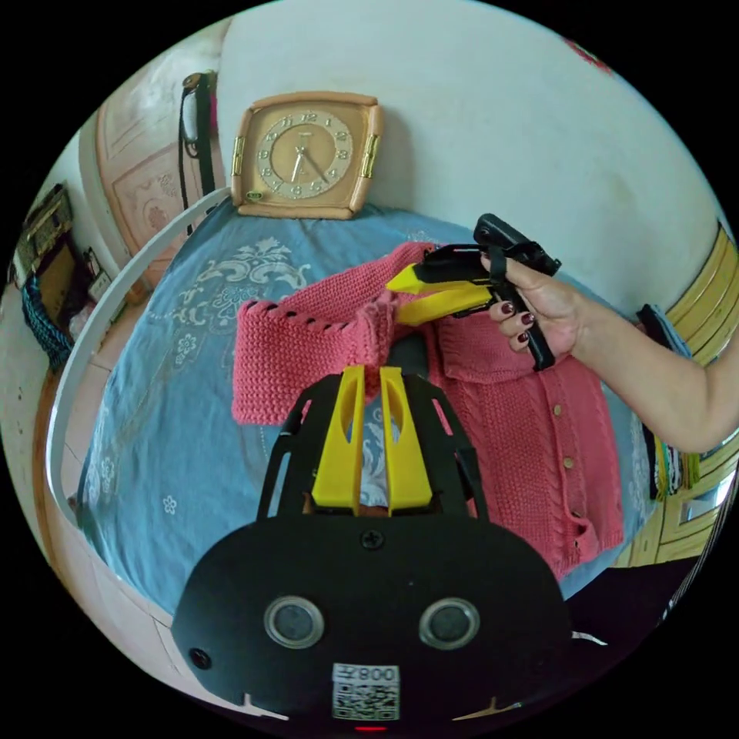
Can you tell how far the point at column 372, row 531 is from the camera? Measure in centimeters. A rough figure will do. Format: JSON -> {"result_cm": 5}
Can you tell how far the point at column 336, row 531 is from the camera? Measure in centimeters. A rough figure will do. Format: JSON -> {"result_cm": 5}
